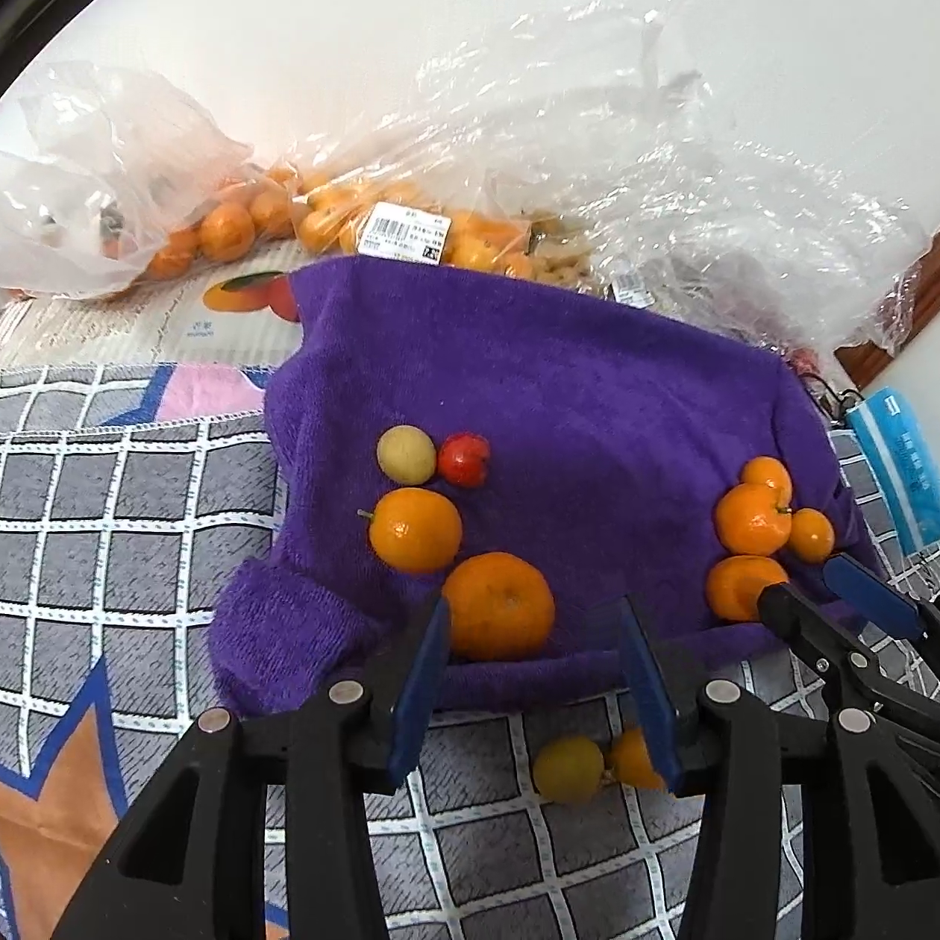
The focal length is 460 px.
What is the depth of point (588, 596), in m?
0.194
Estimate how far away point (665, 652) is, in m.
0.089
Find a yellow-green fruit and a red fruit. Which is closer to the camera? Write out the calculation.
Yellow-green fruit: at (568, 770), depth ≈ 13.7 cm
Red fruit: at (464, 456), depth ≈ 18.2 cm
Depths: 13.7 < 18.2
Closer: yellow-green fruit
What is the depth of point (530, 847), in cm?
13.1
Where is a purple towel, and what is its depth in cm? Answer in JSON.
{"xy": [617, 419], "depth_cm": 25.8}
